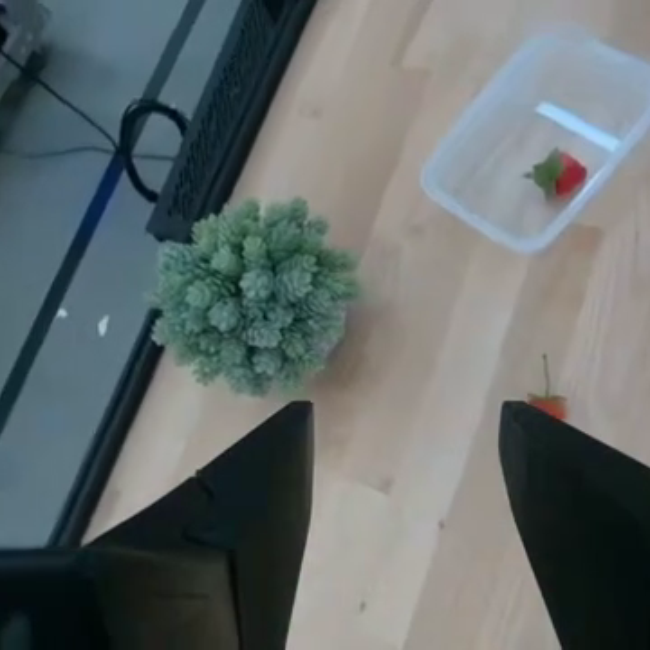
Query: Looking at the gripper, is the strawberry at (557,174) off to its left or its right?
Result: Right.
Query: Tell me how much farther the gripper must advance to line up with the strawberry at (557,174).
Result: 0.370m.
